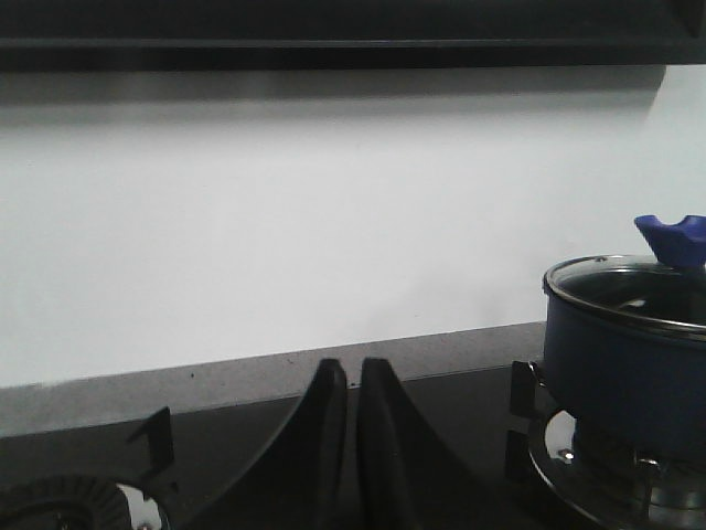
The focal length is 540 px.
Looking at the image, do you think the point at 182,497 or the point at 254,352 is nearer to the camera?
the point at 182,497

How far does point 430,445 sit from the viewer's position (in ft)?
0.257

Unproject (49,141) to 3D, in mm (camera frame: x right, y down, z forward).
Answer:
(-271, -90, 488)

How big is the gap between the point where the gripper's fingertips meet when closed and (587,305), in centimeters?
27.2

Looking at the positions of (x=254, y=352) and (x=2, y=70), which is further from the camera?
(x=254, y=352)

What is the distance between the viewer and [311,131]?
1.794 feet

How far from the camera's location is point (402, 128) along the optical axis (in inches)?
22.54

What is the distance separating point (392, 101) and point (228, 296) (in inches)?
10.45

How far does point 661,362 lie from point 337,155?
1.150 ft

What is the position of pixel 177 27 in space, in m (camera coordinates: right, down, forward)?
(-0.142, -0.173, 0.440)

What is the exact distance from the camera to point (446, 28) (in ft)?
1.624

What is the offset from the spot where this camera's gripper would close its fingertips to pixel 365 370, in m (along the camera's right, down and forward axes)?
(0.003, -0.009, -0.016)

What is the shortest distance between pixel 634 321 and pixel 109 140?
0.449m

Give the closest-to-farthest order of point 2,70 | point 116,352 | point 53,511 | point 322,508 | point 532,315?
point 322,508 → point 53,511 → point 2,70 → point 116,352 → point 532,315

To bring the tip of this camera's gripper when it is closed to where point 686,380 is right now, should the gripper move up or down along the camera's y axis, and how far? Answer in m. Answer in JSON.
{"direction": "down", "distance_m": 0.045}

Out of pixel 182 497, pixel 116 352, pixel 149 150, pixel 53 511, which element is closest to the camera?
pixel 53 511

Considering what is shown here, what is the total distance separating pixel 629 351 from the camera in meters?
0.328

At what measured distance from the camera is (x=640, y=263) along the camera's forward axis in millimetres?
401

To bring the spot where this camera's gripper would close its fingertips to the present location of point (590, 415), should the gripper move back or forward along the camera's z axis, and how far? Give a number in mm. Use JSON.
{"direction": "forward", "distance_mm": 244}

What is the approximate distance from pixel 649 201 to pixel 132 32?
1.960 ft

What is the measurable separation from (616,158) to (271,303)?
1.419 ft

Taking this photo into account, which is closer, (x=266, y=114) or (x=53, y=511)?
(x=53, y=511)

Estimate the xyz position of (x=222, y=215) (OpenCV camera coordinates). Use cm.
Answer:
(-13.2, -2.7, 54.7)

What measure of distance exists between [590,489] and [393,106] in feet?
1.253

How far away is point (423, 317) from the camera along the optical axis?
0.642 metres

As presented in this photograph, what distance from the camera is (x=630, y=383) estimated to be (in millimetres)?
333

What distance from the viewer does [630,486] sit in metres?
0.364
